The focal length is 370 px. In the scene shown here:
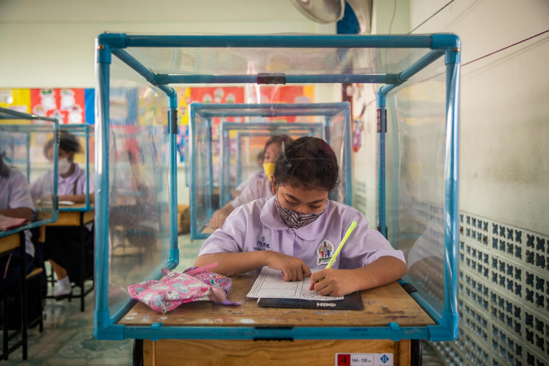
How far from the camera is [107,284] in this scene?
31.8 inches

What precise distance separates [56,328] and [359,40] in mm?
2589

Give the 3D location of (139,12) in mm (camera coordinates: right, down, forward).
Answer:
(-1819, -2295, 5004)

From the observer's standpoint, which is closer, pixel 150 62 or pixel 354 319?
pixel 354 319

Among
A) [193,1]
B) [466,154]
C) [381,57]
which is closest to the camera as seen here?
[381,57]

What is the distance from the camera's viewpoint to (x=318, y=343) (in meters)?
0.80

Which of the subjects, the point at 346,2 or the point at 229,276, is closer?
the point at 229,276

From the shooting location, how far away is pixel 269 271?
1088 millimetres

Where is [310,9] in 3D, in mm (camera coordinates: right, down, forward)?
(243, -1163, 2504)

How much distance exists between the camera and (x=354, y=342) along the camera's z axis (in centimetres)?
80

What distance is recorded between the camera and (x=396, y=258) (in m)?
1.02

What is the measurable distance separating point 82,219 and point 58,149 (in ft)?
1.89

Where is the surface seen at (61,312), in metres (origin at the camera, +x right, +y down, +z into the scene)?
(-1.55, 0.94, 2.70)

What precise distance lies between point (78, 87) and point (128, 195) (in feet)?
16.4

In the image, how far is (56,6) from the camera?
4973 mm

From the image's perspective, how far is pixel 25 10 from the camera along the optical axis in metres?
4.93

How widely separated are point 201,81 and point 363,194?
63.8 inches

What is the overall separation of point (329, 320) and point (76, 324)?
234 cm

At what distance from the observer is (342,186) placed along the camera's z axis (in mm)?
1670

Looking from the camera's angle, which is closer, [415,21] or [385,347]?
[385,347]

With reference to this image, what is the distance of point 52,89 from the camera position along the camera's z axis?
5.20 metres

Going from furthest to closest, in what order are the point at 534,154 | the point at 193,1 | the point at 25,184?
the point at 193,1, the point at 25,184, the point at 534,154

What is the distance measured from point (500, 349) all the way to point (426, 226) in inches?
28.0
